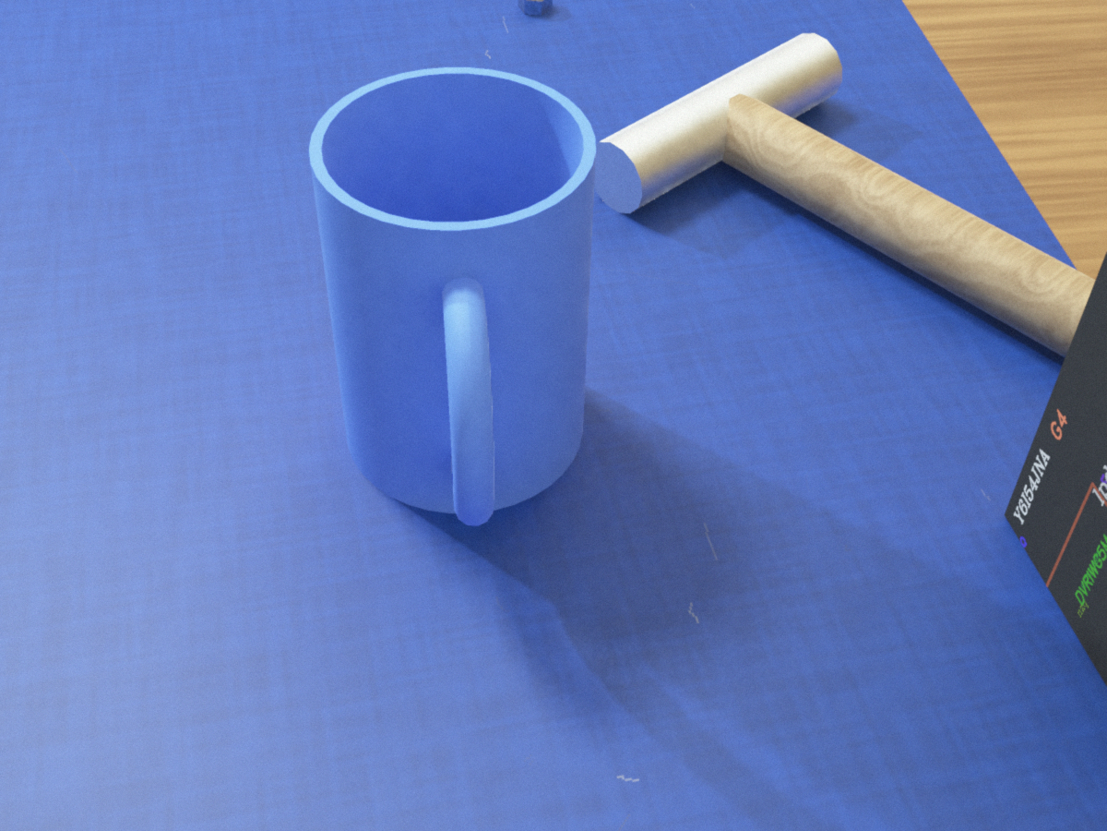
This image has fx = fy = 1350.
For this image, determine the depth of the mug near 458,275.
31.7 centimeters
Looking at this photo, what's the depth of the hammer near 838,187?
45.6 centimeters
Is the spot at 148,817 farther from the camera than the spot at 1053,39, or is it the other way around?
the spot at 1053,39
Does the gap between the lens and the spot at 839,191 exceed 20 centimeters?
yep
